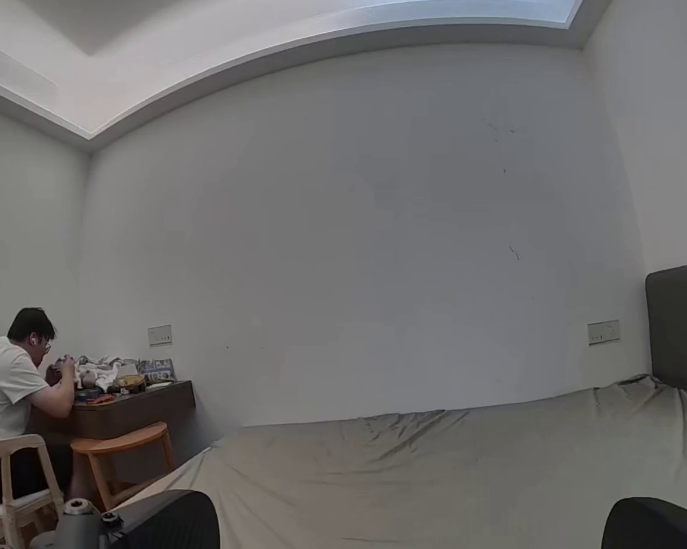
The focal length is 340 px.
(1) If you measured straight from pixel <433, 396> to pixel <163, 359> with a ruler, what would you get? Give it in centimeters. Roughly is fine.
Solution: 140 cm
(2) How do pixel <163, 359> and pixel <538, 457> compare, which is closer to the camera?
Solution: Pixel <538, 457>
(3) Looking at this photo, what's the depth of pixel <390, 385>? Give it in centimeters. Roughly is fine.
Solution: 138 cm
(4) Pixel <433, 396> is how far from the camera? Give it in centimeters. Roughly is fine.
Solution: 133 cm
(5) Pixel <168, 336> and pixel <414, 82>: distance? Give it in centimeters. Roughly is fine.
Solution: 180 cm
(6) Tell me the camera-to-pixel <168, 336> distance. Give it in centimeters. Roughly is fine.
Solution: 166 cm
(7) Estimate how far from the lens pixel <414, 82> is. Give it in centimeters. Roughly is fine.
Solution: 155 cm
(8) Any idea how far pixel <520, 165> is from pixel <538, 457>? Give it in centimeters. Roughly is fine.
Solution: 124 cm
